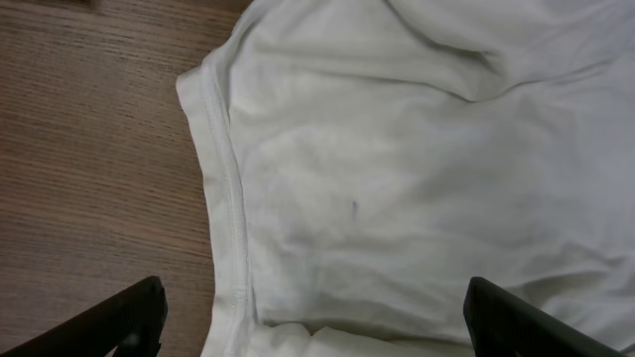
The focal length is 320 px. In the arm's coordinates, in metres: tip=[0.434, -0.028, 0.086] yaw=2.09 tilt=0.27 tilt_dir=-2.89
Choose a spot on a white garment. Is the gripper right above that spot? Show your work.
White garment: pixel (413, 125)
Going straight down, the gripper lands at: (304, 205)
Error right in the picture ≈ 0.062 m
Error up in the picture ≈ 0.046 m
Picture right, in the arm's axes = (cos(yaw), sin(yaw)) = (cos(2.09), sin(2.09)) = (-0.496, 0.868)
Picture up, in the arm's axes = (-sin(yaw), cos(yaw)) = (-0.868, -0.496)
Move = error right × picture right + error up × picture up = 0.062 × (-0.496, 0.868) + 0.046 × (-0.868, -0.496) = (-0.071, 0.031) m
Target = tip + move = (0.434, -0.028) + (-0.071, 0.031) = (0.363, 0.003) m
Distance to move = √((-0.071)² + 0.031²) = 0.077 m
Lined up (within 0.02 m)? 0.077 ≥ 0.02, so no
